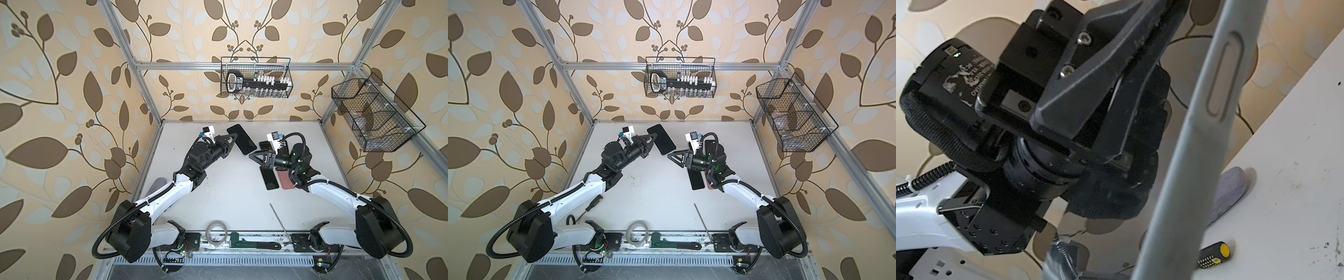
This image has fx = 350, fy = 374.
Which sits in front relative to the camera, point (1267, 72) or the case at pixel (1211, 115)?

case at pixel (1211, 115)

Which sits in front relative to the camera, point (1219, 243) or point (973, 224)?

point (973, 224)

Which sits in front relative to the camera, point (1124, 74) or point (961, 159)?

point (1124, 74)

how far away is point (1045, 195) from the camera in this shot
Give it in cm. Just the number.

29.3

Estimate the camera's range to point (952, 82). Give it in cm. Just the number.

25.7

